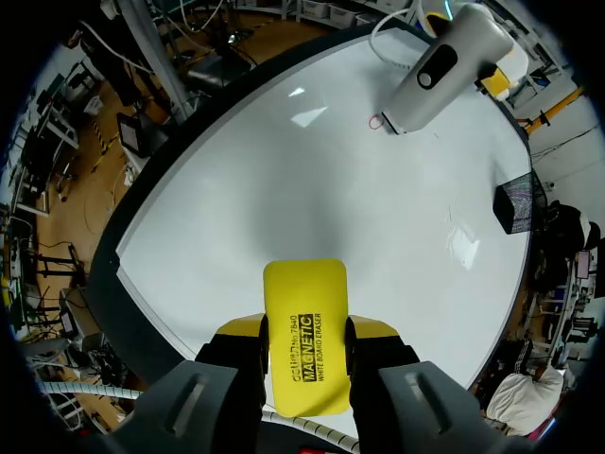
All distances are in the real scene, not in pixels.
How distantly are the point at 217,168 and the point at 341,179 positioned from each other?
0.140 meters

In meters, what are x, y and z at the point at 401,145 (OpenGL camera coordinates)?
(0.124, 0.114, -0.226)

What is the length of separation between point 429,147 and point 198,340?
0.390 m

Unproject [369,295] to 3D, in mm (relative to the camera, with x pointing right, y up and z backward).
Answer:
(65, -67, -195)

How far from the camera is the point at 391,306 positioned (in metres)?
0.195

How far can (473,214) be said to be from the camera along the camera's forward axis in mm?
223

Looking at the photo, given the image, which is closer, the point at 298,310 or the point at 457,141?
the point at 298,310

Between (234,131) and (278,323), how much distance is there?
21.7 centimetres

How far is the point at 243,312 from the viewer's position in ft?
0.600

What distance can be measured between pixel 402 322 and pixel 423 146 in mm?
234

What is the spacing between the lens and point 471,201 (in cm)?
22.6

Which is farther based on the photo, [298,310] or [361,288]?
[361,288]

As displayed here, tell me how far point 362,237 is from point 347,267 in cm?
3.5

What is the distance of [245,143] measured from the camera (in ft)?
0.686

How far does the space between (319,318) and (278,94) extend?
26.8 cm

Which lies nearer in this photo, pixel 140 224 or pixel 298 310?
pixel 298 310

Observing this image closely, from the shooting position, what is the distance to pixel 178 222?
0.190 metres

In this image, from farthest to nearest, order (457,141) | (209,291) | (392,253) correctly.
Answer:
(457,141) > (392,253) > (209,291)

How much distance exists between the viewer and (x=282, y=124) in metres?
0.216

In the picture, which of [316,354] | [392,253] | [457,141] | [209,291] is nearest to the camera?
[316,354]

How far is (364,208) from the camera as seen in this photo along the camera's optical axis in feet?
0.683

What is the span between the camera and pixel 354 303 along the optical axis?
0.193 m

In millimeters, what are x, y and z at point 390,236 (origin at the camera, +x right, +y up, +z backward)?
(92, -6, -206)
